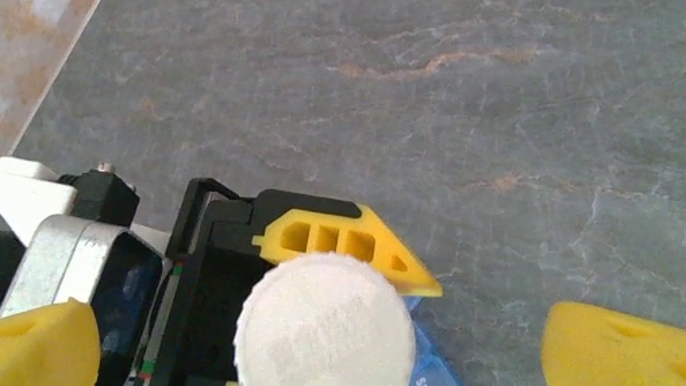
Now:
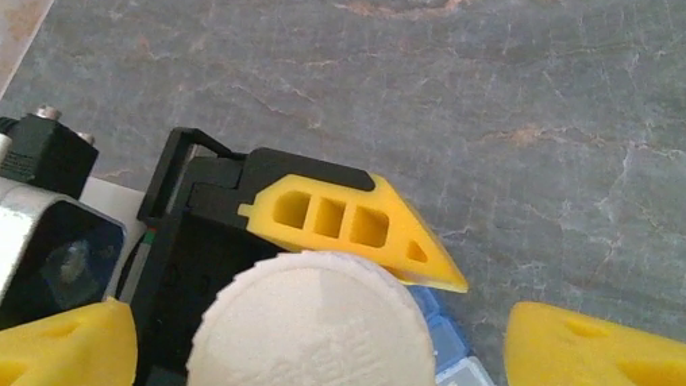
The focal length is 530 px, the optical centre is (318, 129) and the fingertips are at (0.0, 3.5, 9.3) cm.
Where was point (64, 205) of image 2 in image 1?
[126, 236]
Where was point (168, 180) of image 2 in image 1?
[189, 222]
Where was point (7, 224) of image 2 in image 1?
[88, 250]
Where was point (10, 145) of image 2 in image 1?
[77, 194]
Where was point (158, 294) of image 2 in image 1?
[189, 316]
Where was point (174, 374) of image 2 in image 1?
[208, 380]
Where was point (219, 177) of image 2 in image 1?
[234, 215]
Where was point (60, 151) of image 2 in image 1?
[116, 197]
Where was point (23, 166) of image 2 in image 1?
[91, 209]
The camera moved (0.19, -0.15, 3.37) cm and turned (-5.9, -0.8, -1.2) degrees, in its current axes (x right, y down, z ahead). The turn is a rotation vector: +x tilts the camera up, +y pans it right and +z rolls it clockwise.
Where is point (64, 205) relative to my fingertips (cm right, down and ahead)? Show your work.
Same point in image 1: (126, 236)
Lens distortion: small
With the camera's turn undone = (126, 236) rotated by (5.9, 0.8, 1.2) degrees = (136, 176)
Disparity in x = 136 - 64 = 72 px
Pixels from centre = 136 - 318 = -182 px
Depth = (focal length × move right - pixels from centre × move ahead) / disparity = (530 × 0.19 - (-182) × 3.37) / 72 = (100.7 - (-613.34)) / 72 = 714.04 / 72 = 9.9 cm
Right of the camera = (x - centre x) × depth / focal length = (64 - 318) × 9.9 / 530 = -4.7 cm
Down from the camera = (y - centre y) × depth / focal length = (205 - 129) × 9.9 / 530 = 1.4 cm
Offset = (right, down, depth) - fingertips = (-4.7, 1.4, 9.9) - (0.0, 3.5, 9.3) = (-4.7, -2.1, 0.6) cm
Between the fingers? maybe
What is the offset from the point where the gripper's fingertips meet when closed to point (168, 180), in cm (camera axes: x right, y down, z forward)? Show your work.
Same point in image 1: (189, 222)
Lens distortion: small
With the camera's turn undone = (189, 222) rotated by (5.9, 0.8, 1.2) degrees = (197, 164)
Disparity in x = 197 - 168 = 29 px
Pixels from centre = 197 - 318 = -121 px
Depth = (focal length × move right - pixels from centre × move ahead) / disparity = (530 × 0.19 - (-121) × 3.37) / 29 = (100.7 - (-407.77)) / 29 = 508.47 / 29 = 17.5 cm
Right of the camera = (x - centre x) × depth / focal length = (168 - 318) × 17.5 / 530 = -5.0 cm
Down from the camera = (y - centre y) × depth / focal length = (180 - 129) × 17.5 / 530 = 1.7 cm
Offset = (right, down, depth) - fingertips = (-5.0, 1.7, 17.5) - (0.0, 3.5, 9.3) = (-5.0, -1.8, 8.2) cm
Between the fingers? no
